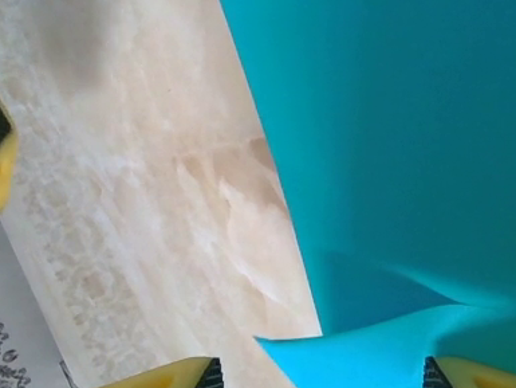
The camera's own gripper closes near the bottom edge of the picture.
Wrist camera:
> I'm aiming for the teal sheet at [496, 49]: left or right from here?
right
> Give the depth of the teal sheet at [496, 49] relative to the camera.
6.4 cm
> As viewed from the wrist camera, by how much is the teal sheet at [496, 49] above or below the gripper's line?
5.9 cm up
